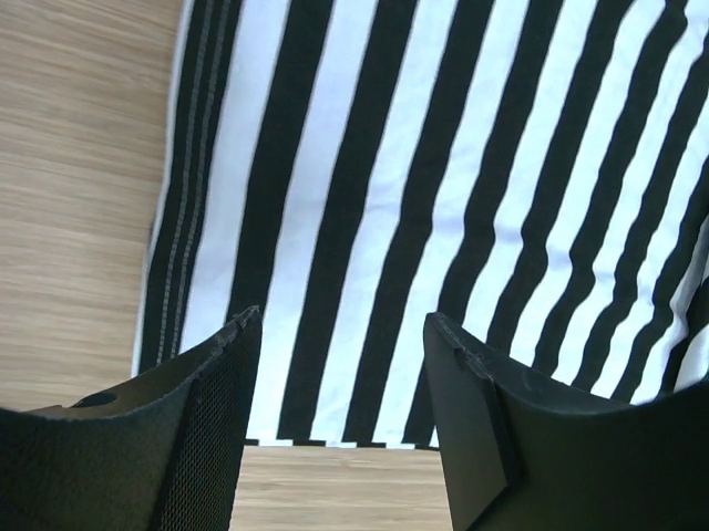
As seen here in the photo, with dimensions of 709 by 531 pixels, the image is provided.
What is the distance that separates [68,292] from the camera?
0.195 m

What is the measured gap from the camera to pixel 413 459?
0.885 feet

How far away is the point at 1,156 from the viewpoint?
0.580 feet

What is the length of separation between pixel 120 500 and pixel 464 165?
0.212 meters

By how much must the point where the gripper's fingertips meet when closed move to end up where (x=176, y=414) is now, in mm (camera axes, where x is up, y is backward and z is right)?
(-7, 75, -27)

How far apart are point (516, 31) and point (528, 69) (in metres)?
0.020

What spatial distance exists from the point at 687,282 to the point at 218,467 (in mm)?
323

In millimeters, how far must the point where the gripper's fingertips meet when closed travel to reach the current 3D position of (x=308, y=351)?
90

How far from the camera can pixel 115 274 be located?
0.653 ft

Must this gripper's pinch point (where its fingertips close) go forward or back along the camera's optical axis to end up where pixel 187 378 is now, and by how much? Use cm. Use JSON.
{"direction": "back", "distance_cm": 6.2}

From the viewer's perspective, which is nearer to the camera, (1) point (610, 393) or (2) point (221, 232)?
(2) point (221, 232)

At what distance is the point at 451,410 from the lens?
0.112 m

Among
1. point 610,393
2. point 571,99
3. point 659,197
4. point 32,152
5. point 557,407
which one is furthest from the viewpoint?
point 610,393

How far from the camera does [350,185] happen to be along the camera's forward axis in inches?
8.55

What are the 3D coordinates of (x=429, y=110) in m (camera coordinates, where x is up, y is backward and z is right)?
(0.080, -0.219, 0.037)

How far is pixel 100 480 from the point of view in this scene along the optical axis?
0.055 m

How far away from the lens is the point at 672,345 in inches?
11.87

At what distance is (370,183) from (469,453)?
150 mm

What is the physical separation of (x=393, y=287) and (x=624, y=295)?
0.527 ft

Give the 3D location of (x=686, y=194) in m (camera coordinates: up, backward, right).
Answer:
(0.047, -0.273, 0.210)

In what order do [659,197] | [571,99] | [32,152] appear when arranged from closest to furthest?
[32,152]
[571,99]
[659,197]

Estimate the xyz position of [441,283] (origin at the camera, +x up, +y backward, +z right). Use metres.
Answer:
(-0.009, -0.243, 0.048)

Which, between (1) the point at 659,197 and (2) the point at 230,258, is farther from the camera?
(1) the point at 659,197

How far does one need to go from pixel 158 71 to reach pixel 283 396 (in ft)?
0.552

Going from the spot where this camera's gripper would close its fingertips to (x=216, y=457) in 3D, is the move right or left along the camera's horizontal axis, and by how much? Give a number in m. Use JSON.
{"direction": "left", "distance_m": 0.028}

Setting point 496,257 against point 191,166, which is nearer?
point 191,166

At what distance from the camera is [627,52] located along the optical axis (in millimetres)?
239
